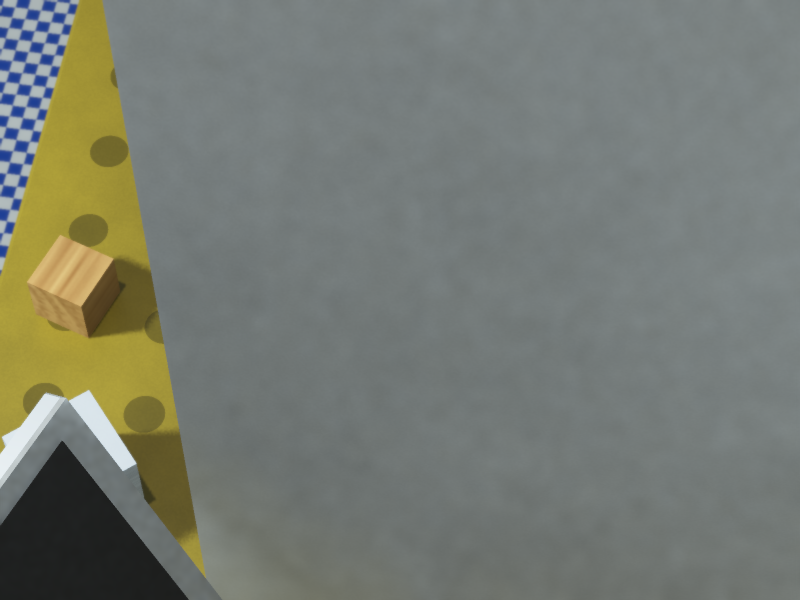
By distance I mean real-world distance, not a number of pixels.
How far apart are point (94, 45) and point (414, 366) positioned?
0.364 metres

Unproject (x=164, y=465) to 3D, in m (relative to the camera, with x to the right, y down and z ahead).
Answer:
(-0.087, 0.061, 0.755)

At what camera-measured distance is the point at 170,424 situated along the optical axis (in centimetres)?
76.4

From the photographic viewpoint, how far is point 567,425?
55.7cm

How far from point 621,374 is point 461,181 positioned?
9.2 cm

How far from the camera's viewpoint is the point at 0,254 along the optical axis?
5.257 feet

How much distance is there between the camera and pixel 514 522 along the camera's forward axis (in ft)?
2.016

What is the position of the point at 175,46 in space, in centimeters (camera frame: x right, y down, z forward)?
(-4.8, -5.4, 43.4)

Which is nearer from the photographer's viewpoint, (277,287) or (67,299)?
(277,287)

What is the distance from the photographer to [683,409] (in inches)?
21.29

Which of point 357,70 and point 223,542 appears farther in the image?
point 223,542

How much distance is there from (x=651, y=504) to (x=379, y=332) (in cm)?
11.4

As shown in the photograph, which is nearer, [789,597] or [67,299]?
[789,597]

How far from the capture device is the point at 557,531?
2.020 ft

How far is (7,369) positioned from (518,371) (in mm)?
301

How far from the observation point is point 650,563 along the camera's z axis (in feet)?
2.056

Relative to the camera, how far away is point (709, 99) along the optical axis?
425 millimetres

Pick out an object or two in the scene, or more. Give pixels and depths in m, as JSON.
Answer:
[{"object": "cube", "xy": [74, 286], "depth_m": 0.767}]
